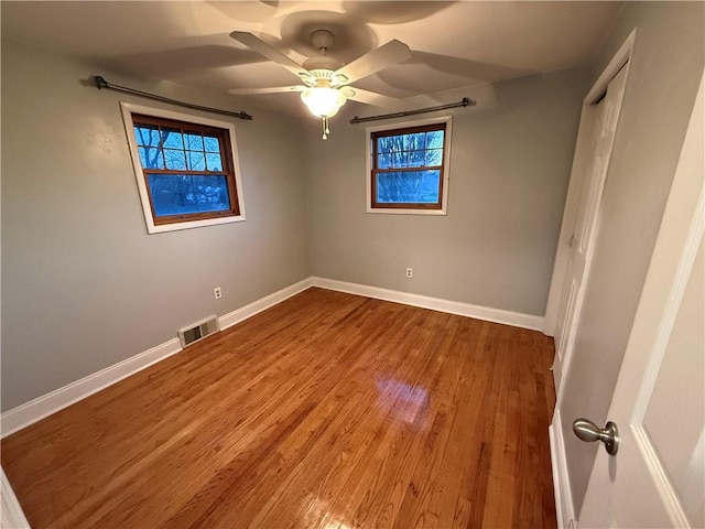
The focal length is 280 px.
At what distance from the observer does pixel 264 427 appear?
177 centimetres

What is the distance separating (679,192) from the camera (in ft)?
1.67

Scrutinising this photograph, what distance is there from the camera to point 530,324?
2830 millimetres

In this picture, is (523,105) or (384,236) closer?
(523,105)

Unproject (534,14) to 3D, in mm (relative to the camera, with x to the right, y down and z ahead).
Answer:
(957, -1310, 1483)

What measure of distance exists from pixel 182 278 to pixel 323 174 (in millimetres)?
2013

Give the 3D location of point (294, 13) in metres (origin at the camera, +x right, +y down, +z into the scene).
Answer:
(-0.30, -1.29, 1.45)

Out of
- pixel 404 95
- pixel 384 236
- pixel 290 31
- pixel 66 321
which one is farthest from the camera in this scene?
pixel 384 236

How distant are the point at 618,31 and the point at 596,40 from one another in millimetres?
347

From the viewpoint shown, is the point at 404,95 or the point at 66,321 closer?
the point at 66,321

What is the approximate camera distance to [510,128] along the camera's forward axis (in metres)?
2.52

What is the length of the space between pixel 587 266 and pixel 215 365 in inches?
106

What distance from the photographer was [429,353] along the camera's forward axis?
2.49 meters

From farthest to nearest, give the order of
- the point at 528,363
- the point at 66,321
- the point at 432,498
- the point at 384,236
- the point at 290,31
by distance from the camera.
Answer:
the point at 384,236 > the point at 528,363 > the point at 66,321 > the point at 290,31 > the point at 432,498

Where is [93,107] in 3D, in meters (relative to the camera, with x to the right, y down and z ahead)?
(-1.77, -1.07, 1.92)

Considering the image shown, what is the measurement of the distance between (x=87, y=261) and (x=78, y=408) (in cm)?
101

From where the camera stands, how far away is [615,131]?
1381 millimetres

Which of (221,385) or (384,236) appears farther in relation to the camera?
(384,236)

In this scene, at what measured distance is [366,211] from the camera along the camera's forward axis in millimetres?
3463

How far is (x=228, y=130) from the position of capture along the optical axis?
9.11 ft

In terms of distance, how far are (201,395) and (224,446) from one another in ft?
1.80

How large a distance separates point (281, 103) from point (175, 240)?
170 centimetres

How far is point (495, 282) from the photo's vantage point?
115 inches
